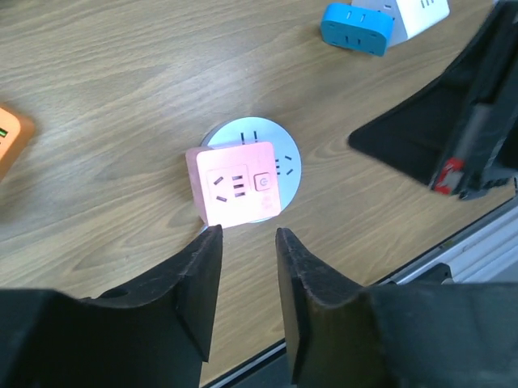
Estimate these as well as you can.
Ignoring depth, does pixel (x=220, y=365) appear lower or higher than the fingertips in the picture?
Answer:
lower
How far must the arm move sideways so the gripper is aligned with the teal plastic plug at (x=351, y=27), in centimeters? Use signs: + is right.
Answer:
9.0
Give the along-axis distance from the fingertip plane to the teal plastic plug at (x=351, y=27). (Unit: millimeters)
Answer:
222
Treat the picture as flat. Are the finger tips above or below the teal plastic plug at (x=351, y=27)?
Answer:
below
